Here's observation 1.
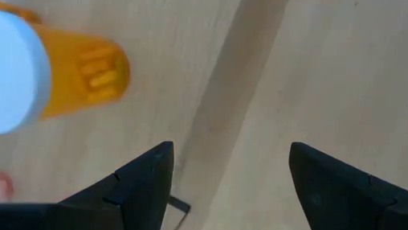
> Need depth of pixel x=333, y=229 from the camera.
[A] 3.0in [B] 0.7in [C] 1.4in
[A]
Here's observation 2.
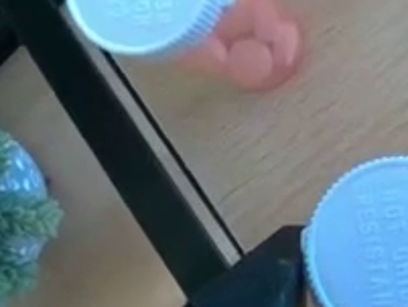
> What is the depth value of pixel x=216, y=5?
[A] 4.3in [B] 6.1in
[A]
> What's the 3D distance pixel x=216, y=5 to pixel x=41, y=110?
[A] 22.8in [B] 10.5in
[B]
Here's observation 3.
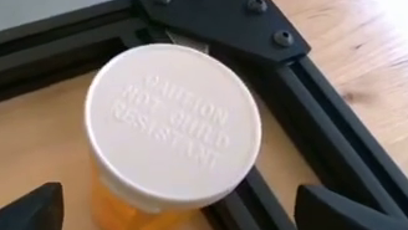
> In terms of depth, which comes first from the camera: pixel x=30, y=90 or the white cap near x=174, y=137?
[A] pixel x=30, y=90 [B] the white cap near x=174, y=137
[B]
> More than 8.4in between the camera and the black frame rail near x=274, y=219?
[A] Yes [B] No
[B]
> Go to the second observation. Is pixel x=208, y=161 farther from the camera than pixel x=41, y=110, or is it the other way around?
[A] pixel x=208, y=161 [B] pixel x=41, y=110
[B]
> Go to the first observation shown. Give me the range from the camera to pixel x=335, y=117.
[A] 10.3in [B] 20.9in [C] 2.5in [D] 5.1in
[A]
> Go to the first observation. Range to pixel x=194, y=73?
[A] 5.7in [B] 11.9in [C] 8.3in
[A]
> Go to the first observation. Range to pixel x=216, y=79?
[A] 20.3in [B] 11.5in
[B]
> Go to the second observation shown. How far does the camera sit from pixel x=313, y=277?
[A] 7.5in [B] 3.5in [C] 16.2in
[B]
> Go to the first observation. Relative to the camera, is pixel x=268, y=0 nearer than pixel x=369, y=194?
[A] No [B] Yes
[A]
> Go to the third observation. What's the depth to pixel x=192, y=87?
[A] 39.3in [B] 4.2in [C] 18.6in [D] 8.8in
[B]
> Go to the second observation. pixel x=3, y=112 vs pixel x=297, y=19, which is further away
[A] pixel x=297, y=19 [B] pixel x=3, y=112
[B]
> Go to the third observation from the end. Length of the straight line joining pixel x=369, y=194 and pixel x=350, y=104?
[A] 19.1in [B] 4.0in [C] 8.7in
[C]
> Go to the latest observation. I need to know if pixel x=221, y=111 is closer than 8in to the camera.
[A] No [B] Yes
[B]
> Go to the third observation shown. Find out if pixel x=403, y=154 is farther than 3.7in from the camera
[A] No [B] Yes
[B]
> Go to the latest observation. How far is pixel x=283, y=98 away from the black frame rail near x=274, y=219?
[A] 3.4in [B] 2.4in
[B]
